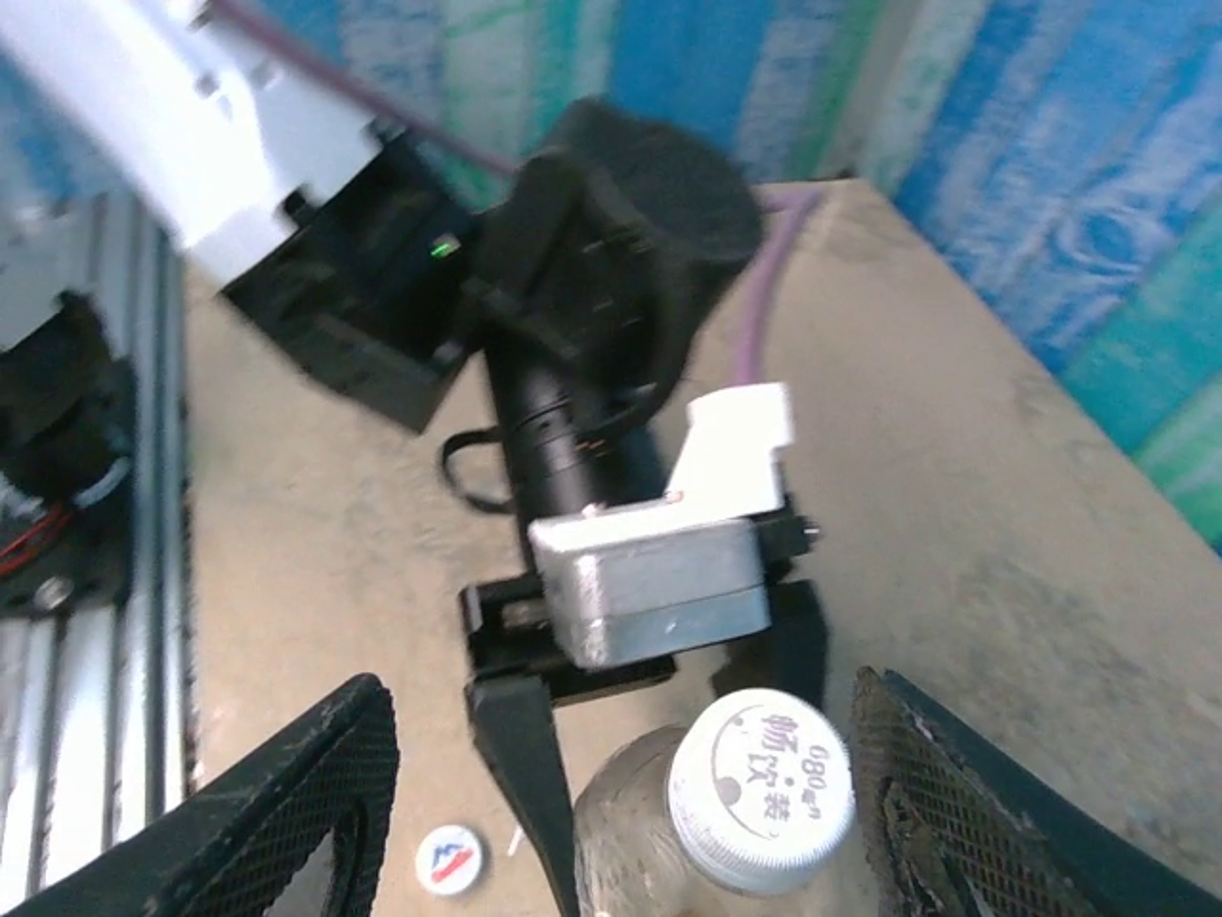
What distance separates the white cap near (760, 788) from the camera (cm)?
Maybe 12.3 centimetres.
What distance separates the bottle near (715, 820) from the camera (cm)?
Maybe 12.0 centimetres.
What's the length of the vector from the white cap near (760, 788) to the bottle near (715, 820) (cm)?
About 0.9 centimetres apart.
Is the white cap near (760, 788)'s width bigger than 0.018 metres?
yep
